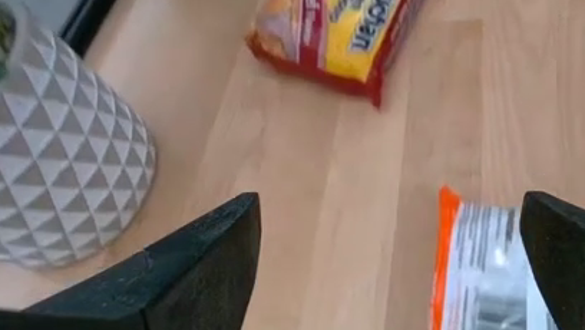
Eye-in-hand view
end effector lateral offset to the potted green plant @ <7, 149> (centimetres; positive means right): -18
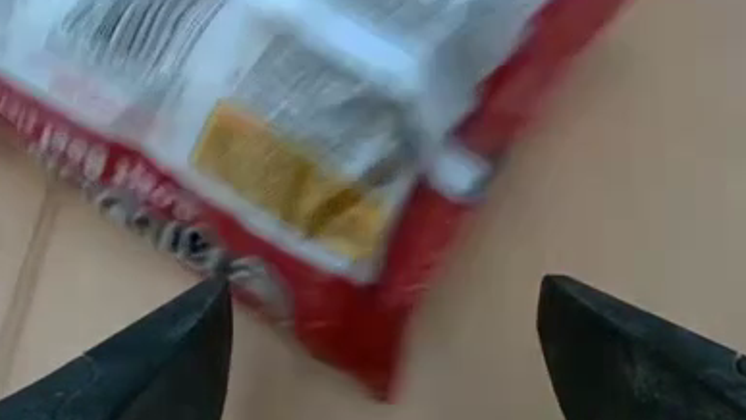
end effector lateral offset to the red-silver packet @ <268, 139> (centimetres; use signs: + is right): -2
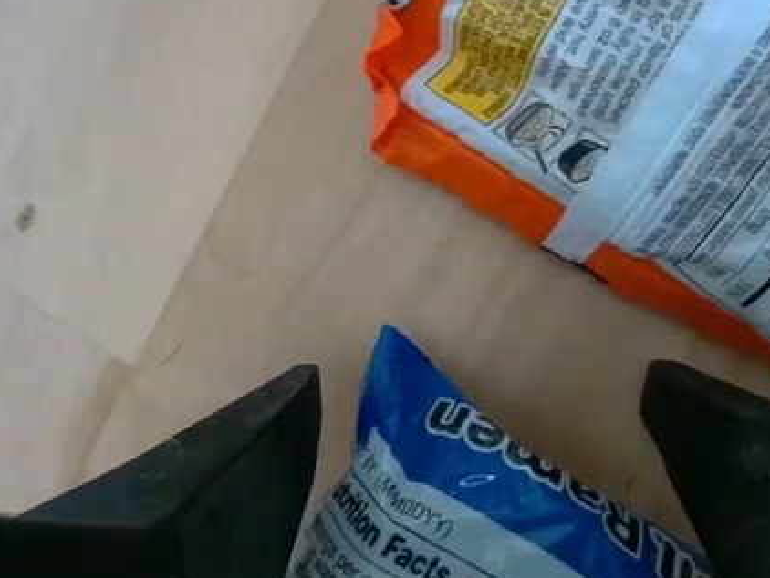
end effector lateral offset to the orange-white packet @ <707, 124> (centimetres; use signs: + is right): 3
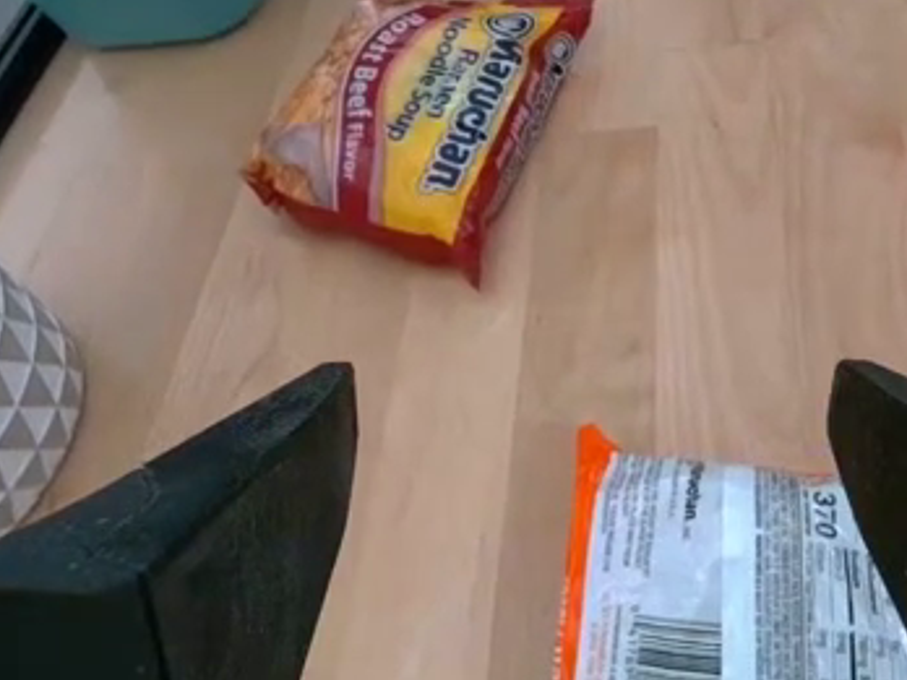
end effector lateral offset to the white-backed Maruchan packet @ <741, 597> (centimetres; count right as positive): 4
